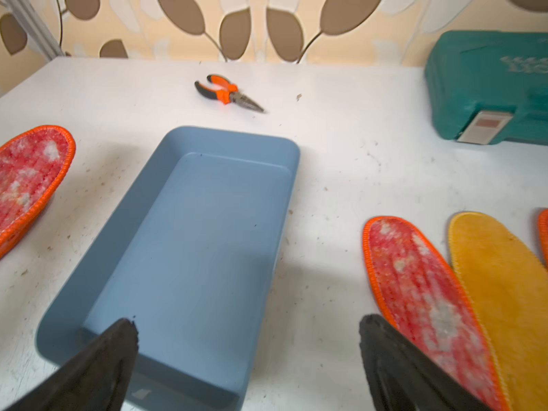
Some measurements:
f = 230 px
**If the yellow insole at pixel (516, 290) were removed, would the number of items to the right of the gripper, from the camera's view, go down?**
Yes

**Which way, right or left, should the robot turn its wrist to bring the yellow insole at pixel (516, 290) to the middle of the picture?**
Right

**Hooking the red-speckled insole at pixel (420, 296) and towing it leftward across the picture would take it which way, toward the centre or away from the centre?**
Toward the centre

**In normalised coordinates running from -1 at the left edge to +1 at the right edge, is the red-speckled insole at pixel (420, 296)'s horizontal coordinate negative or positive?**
Positive

